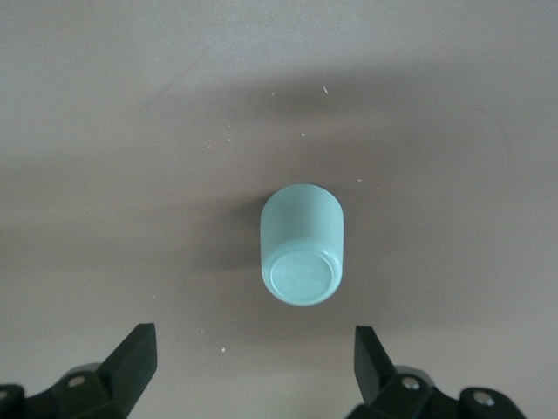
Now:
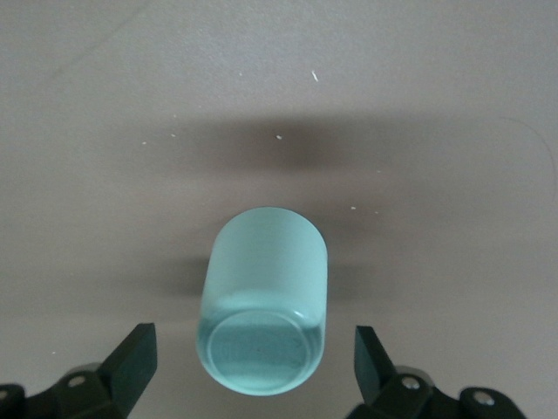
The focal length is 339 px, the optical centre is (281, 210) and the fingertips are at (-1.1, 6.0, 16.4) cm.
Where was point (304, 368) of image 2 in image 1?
[330, 286]
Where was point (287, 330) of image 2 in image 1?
[318, 262]
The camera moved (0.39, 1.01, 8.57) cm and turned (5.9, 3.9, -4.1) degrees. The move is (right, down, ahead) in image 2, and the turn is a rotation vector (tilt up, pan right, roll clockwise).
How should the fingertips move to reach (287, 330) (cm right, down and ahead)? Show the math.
Same point in image 1: (318, 262)
Lens distortion: small
With the camera's turn undone = (318, 262) rotated by (-5.9, -3.9, 4.1) degrees = (290, 300)
Parallax in y = 300 − 330 = -30 px
Pixels from centre = 300 − 210 = 90 px
Depth = (focal length × move down − pixels from centre × move ahead) ÷ parallax = (339 × 1.01 − 90 × 8.57) ÷ (-30) = (342.39 − 771.3) ÷ (-30) = -428.91 ÷ (-30) = 14.3 cm
Right of the camera = (x − centre x) × depth ÷ focal length = (287 − 281) × 14.3 ÷ 339 = 0.3 cm
Down from the camera = (y − centre y) × depth ÷ focal length = (330 − 210) × 14.3 ÷ 339 = 5.1 cm
Offset = (right, down, depth) − fingertips = (0.3, 5.1, 14.3) − (-1.1, 6.0, 16.4) = (1.4, -0.9, -2.1) cm
Would closing now pinch that exact spot? maybe
